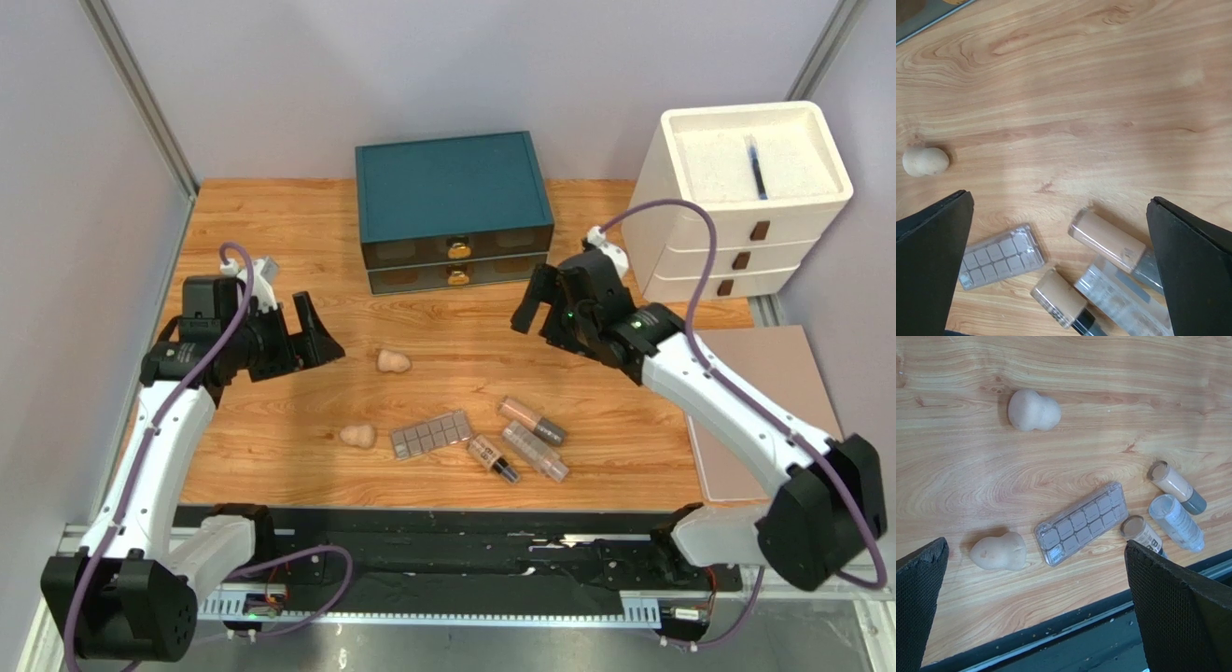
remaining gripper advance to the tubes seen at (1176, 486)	21 cm
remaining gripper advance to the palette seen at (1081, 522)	14 cm
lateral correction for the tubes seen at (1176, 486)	right
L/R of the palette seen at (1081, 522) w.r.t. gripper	right
